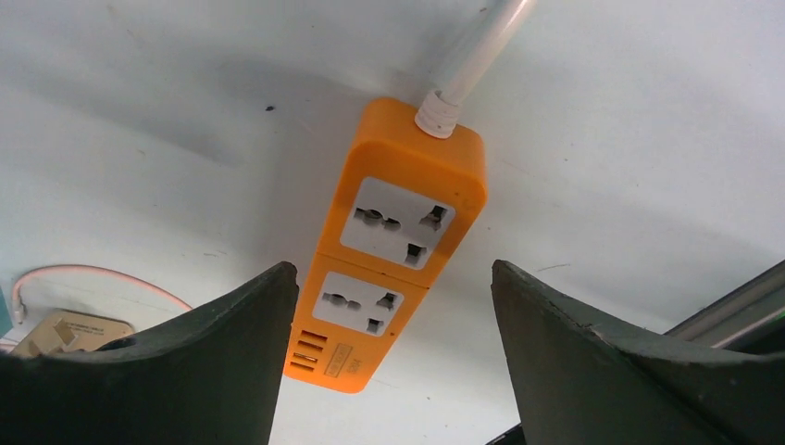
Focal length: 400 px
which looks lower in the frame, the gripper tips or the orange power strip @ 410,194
In the frame, the gripper tips appear lower than the orange power strip @ 410,194.
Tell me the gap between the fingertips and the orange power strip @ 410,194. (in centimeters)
Looks like 3.3 cm.
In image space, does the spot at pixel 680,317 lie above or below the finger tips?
In the image, the spot at pixel 680,317 is below the finger tips.
